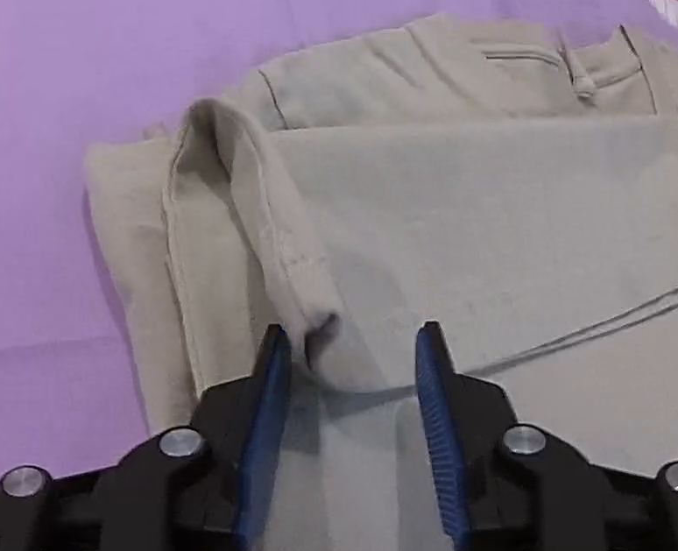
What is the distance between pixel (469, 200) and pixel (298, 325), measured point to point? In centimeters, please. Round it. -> 8
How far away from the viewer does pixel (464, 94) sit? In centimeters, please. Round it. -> 23
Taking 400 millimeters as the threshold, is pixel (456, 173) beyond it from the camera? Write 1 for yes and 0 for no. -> 0
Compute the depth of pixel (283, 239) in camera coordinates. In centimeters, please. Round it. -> 13
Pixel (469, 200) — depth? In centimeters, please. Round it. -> 18
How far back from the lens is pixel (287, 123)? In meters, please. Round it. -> 0.19
